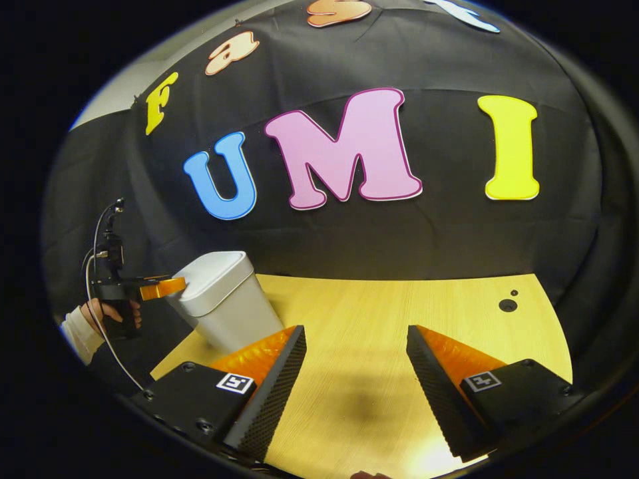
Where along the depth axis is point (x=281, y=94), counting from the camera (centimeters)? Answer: 49.0 cm
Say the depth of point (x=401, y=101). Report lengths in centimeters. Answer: 39.0 cm
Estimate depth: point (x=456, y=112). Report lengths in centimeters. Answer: 35.2 cm
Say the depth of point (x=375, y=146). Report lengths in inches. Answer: 19.1 in
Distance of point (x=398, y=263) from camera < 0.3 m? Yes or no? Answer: no
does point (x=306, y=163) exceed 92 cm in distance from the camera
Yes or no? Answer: no
